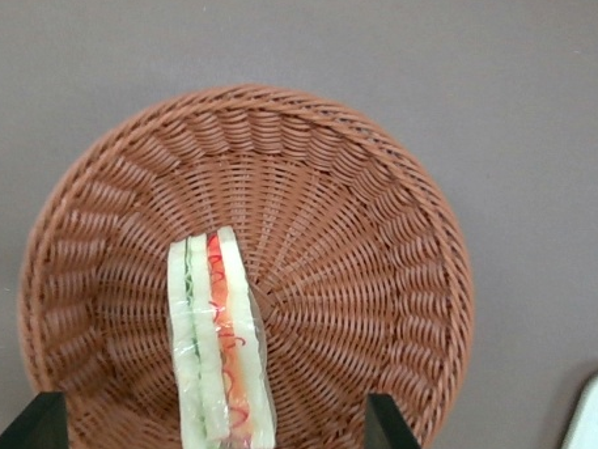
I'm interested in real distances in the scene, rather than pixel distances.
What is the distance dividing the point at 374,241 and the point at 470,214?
0.078m

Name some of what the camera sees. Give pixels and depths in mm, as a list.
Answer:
- basket [360,193]: 368 mm

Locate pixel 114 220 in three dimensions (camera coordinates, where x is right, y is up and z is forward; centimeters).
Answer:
(-13.1, 0.3, 35.0)

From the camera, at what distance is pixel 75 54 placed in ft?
1.174

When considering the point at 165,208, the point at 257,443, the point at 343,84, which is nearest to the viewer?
the point at 257,443

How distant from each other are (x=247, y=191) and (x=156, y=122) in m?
0.082

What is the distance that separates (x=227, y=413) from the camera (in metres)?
0.259

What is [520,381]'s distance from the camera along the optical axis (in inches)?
15.77

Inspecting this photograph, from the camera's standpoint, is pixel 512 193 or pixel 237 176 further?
pixel 512 193

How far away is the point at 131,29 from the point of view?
36.2 centimetres

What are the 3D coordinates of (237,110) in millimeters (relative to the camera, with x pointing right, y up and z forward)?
(-39, 72, 320)

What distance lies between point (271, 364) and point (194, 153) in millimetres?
160

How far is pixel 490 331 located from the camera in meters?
0.397

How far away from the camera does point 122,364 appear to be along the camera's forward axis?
360 millimetres

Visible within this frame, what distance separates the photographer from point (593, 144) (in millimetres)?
400

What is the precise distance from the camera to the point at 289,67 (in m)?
0.374

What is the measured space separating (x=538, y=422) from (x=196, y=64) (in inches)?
14.79

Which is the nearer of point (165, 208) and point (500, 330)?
point (165, 208)
